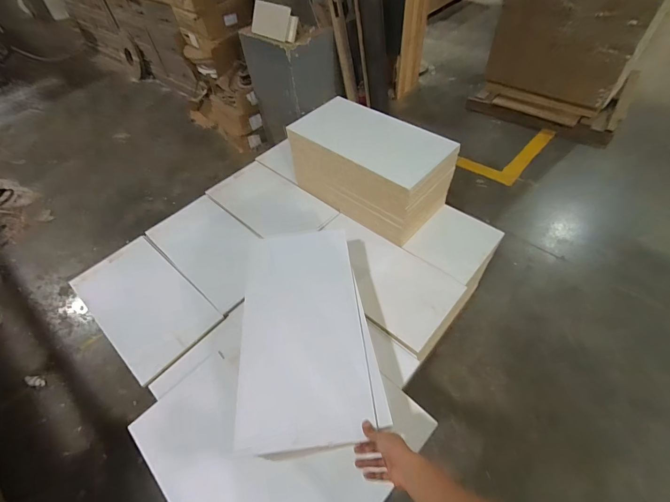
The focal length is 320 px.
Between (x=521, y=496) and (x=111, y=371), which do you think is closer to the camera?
(x=521, y=496)

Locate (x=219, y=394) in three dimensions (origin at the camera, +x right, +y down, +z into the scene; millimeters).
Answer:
(-335, 417, 944)

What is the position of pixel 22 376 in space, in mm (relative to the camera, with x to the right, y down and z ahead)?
(-1512, 611, 1572)

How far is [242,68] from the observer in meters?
2.238

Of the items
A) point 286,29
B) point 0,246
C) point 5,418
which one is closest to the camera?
point 5,418

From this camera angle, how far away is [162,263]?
119.5 cm

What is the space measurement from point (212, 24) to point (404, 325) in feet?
7.724

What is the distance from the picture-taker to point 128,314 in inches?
42.40

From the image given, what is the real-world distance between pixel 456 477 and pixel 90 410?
152.3 cm

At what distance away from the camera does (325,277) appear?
90.3cm

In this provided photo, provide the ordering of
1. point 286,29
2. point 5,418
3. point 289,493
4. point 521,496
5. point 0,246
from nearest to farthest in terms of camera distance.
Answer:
point 289,493, point 521,496, point 5,418, point 286,29, point 0,246

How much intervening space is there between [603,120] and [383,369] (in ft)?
7.751

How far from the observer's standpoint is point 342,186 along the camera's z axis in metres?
1.235

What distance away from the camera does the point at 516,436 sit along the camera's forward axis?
1190mm

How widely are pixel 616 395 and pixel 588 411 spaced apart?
119 mm

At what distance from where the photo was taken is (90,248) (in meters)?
1.989

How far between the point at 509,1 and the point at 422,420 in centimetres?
246.3

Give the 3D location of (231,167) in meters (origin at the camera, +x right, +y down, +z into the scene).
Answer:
(-0.790, -0.636, 2.476)

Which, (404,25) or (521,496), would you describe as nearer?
(521,496)

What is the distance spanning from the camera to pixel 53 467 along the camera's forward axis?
1.221 m

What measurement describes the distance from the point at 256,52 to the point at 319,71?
1.210ft

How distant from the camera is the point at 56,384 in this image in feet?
4.929
